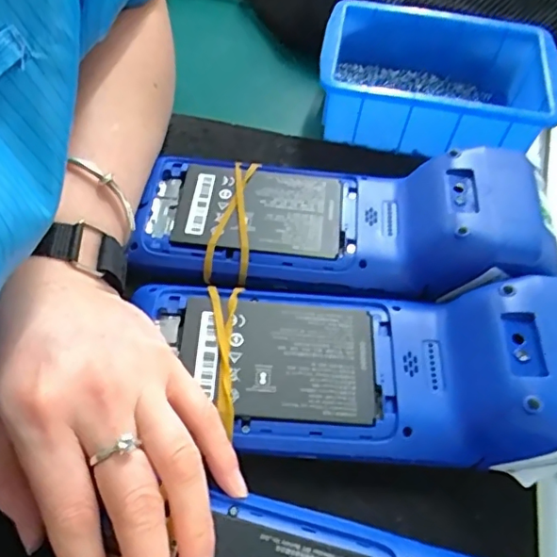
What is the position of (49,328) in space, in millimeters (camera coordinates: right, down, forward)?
(-89, 19, 214)

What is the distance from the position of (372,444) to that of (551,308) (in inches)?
3.86

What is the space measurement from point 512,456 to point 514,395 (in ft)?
0.088

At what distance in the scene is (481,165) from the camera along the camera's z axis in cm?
29.5

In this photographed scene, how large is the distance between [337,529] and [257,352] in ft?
0.269

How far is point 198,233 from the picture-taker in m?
0.298

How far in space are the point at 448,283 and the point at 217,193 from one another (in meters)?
0.133

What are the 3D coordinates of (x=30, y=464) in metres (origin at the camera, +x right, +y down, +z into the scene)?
(-0.086, 0.064, 0.190)

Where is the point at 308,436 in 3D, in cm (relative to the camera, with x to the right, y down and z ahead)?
(1.3, 6.9, 24.4)

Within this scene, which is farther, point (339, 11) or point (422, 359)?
point (339, 11)

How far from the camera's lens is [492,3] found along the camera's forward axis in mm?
391

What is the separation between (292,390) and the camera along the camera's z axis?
0.249 meters

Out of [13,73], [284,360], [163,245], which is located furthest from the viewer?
[163,245]

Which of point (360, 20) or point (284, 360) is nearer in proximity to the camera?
point (284, 360)

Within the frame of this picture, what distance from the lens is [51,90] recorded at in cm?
20.1

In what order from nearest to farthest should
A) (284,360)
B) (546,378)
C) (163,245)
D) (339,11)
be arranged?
(546,378) < (284,360) < (163,245) < (339,11)

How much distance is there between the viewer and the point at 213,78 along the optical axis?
1.508 feet

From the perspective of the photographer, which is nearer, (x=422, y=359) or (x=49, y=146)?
(x=49, y=146)

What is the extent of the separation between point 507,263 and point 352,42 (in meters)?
0.214

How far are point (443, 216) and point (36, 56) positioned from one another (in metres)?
0.196

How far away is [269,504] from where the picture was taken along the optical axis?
22.7 cm

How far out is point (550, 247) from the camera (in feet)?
0.889

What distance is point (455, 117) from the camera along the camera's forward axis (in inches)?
13.25
